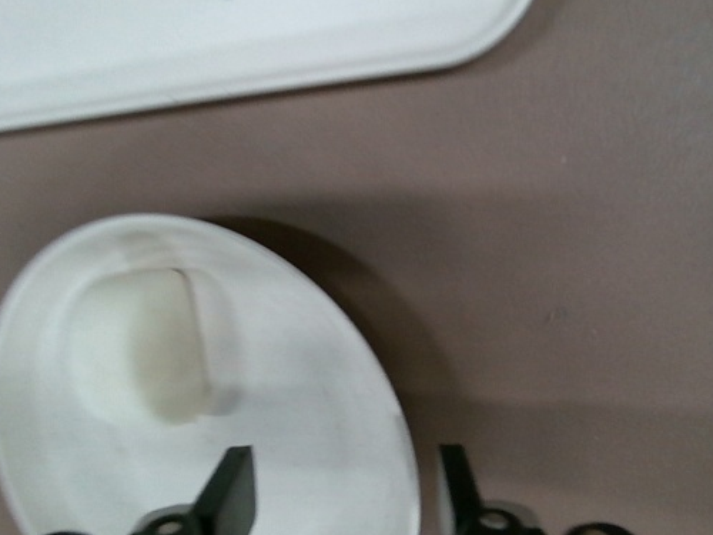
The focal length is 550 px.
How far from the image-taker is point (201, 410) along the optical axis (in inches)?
8.58

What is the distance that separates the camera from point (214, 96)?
20.0 cm

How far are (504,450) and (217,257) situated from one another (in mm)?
123

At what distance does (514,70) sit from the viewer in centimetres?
16.7

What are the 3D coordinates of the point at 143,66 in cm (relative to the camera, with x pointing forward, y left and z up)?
(21.0, 8.0, 7.6)

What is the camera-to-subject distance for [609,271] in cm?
16.7

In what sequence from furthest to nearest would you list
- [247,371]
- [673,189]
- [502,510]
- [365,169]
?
[247,371]
[365,169]
[673,189]
[502,510]

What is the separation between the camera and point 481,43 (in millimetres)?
166

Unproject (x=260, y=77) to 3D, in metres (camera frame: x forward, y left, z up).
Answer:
(0.194, 0.033, 0.066)

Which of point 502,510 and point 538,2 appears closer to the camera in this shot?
point 502,510

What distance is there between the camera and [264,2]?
189 mm

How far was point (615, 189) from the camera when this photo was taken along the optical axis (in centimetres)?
16.3

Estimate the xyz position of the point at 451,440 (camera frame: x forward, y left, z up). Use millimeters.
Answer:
(195, -34, -62)

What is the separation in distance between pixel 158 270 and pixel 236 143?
2.18 inches

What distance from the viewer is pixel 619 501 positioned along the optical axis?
0.18 m

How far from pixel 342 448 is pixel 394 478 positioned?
0.85 inches

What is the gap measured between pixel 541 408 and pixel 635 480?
1.47 inches

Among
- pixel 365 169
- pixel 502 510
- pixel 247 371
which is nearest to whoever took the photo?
pixel 502 510

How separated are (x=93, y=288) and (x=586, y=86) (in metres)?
0.18

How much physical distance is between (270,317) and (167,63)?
0.332 feet

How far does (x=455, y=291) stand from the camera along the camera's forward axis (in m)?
0.19

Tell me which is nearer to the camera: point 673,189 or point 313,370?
point 673,189

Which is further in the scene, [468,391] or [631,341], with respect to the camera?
[468,391]
